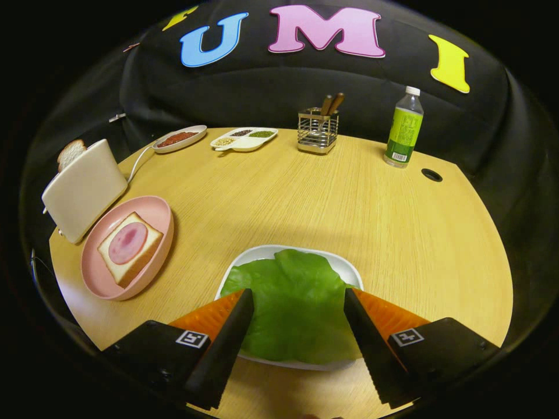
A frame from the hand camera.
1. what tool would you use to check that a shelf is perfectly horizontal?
a spirit level
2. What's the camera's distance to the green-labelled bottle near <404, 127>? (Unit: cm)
About 29.0 centimetres.
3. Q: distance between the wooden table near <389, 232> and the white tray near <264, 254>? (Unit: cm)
About 16.3 centimetres.
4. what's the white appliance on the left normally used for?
it's a toaster, used for browning slices of bread.
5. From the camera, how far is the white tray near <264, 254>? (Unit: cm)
About 19.6 centimetres.
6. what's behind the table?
there's a black fabric backdrop with big colourful letters on it.
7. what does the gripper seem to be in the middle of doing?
making a sandwich
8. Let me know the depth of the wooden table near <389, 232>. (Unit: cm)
About 21.9 centimetres.
